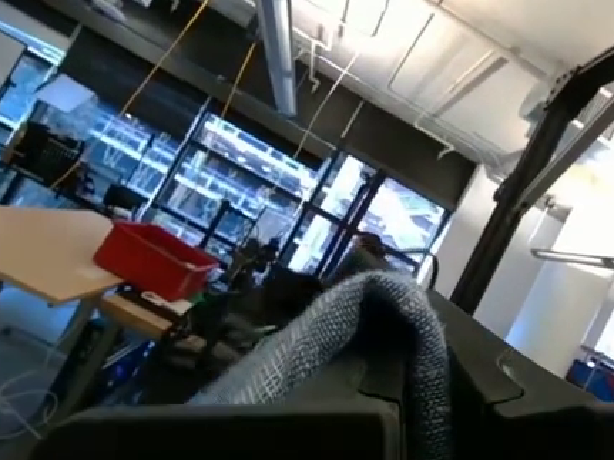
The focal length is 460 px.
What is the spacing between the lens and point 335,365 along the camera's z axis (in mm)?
69

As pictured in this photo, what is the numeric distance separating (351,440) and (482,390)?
0.03 meters

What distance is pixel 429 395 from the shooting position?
7.0 centimetres

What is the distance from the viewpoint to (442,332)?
0.253 feet

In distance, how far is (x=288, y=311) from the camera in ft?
1.72

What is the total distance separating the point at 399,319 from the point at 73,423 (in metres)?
0.05

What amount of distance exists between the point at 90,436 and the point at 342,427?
0.77 inches

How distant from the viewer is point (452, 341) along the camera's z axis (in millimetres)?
74

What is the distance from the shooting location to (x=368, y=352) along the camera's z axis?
7.2 centimetres

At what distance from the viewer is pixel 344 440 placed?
0.04 metres

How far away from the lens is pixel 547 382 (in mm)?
59

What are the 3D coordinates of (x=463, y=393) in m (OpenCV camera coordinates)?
(0.023, 0.024, 0.065)

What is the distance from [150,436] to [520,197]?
72.3 cm

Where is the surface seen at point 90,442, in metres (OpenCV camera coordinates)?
(-0.017, 0.016, 0.038)

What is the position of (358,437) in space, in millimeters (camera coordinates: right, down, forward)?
(4, 16, 35)

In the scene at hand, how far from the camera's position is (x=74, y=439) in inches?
1.49
